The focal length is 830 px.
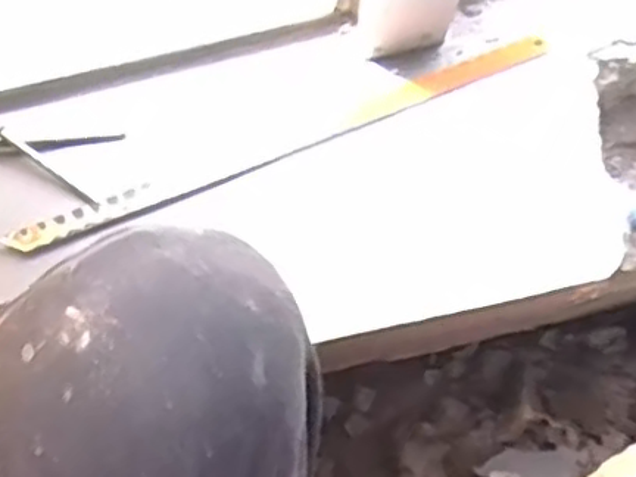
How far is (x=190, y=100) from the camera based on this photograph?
41.6 centimetres

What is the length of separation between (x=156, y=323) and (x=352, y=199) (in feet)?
0.560

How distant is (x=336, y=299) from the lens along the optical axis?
401 mm

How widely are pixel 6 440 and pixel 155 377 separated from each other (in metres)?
0.050

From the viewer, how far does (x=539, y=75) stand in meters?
0.431

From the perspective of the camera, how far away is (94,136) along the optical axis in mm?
421

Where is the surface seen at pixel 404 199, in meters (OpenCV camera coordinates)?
(0.043, -0.019, 0.416)

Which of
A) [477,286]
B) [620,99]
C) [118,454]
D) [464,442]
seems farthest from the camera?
[464,442]

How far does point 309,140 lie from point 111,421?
20.4 cm

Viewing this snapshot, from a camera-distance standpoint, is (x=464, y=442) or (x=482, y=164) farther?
(x=464, y=442)

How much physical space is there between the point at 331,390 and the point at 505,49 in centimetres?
28.9

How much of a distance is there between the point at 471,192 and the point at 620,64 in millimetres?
107

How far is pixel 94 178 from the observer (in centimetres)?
41.2

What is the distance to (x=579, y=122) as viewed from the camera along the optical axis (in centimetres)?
42.8

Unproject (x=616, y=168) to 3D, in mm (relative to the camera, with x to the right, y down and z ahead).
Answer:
(168, -40, 479)

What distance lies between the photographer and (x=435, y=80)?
0.429m

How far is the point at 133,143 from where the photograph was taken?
41.7 centimetres

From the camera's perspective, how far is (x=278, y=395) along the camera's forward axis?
27.6cm

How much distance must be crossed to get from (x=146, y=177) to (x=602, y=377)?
1.320ft

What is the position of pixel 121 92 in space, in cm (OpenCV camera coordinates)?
(-10.1, -7.5, 42.2)

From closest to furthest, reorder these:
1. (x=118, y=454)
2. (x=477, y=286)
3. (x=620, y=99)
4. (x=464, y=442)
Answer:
1. (x=118, y=454)
2. (x=477, y=286)
3. (x=620, y=99)
4. (x=464, y=442)

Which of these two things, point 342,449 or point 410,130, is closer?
point 410,130

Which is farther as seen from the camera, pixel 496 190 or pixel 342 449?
pixel 342 449
